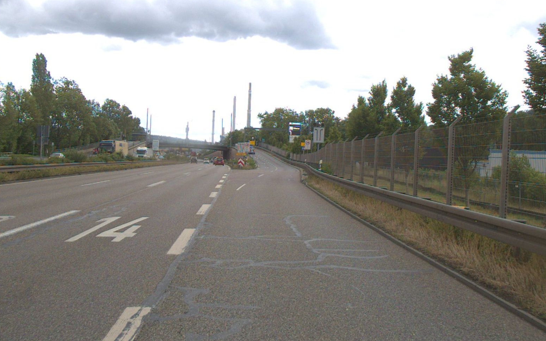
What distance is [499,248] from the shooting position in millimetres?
8168

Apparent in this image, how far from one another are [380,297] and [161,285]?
2.46 metres

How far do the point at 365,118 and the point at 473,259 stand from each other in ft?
90.0

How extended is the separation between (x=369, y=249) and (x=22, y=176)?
81.5ft

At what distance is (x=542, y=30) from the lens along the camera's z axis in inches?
448

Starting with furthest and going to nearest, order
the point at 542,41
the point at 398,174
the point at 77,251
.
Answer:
1. the point at 398,174
2. the point at 542,41
3. the point at 77,251

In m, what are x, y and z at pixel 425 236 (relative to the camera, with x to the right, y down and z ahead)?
(2.67, 1.09, 10.00)

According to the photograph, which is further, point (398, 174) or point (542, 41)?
point (398, 174)

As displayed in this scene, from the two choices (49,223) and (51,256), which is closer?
(51,256)

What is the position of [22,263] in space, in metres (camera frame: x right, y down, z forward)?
(-3.42, 1.21, 7.69)

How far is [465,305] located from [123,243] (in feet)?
18.6

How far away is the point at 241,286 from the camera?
660 cm

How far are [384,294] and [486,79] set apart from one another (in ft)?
45.2

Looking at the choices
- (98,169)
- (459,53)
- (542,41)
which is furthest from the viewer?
(98,169)

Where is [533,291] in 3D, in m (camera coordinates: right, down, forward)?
(2.76, 1.22, 6.10)

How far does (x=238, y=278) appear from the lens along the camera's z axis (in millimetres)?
6938

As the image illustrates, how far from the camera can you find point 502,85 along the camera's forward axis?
734 inches

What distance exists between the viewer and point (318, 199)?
2041 cm

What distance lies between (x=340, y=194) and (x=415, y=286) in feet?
46.8

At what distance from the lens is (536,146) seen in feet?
28.4

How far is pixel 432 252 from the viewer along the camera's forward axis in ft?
28.8

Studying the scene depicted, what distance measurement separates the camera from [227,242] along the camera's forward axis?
959 centimetres

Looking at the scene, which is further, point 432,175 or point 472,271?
point 432,175
